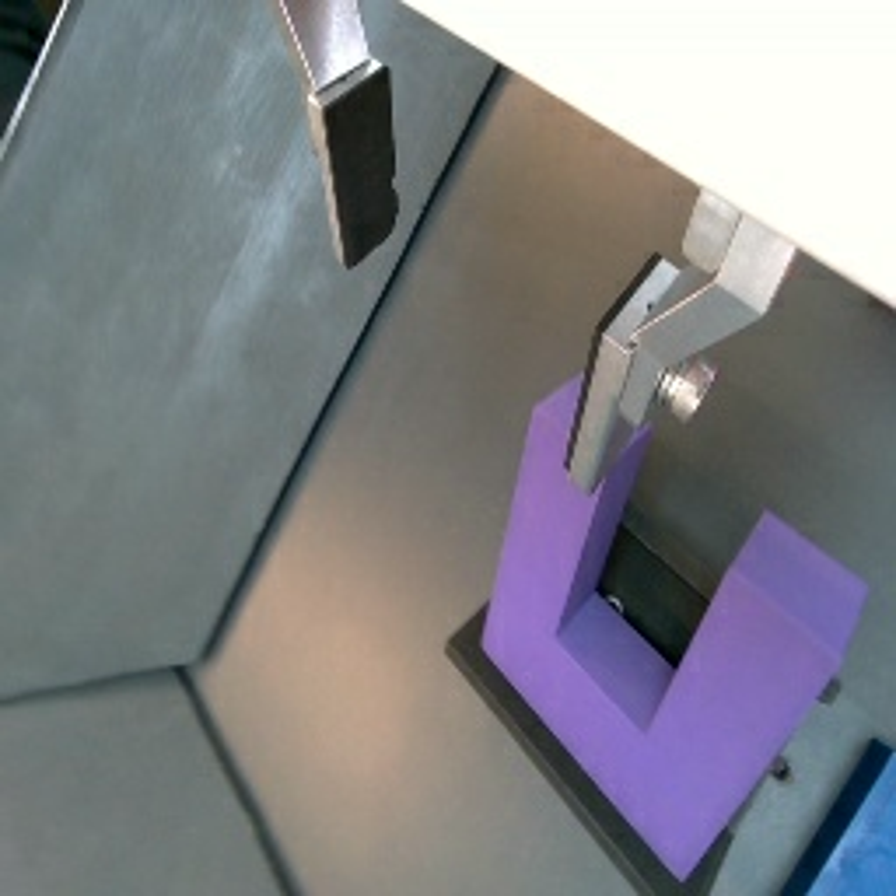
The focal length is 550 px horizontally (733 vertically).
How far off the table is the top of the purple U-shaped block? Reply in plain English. Measured up from the table, the highest point of the purple U-shaped block is at 93 millimeters.
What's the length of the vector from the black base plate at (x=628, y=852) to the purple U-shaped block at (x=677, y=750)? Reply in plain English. The black base plate at (x=628, y=852) and the purple U-shaped block at (x=677, y=750) sit about 42 millimeters from each other.
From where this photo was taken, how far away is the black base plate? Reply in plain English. The camera is separated from the black base plate by 199 millimeters.
